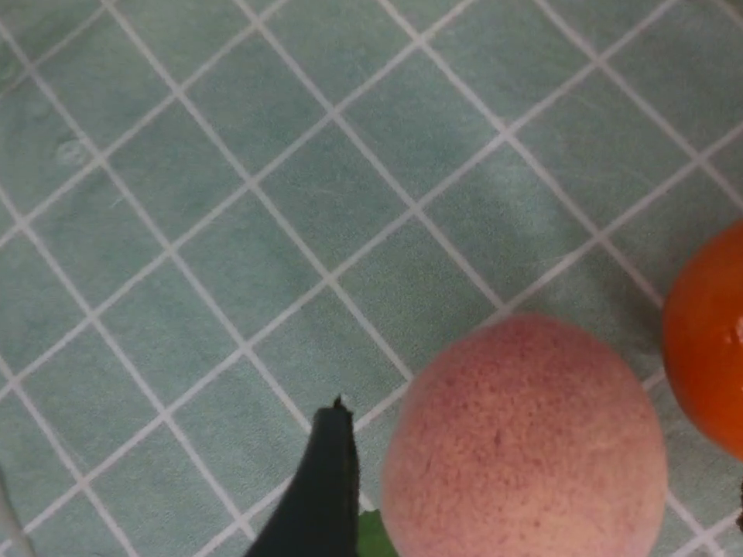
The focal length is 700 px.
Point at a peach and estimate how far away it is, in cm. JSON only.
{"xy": [526, 440], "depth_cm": 17.9}
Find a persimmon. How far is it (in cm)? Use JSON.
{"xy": [716, 340], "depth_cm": 19.2}
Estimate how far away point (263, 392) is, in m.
0.265
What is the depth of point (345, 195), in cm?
26.7
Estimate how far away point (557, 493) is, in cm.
17.5
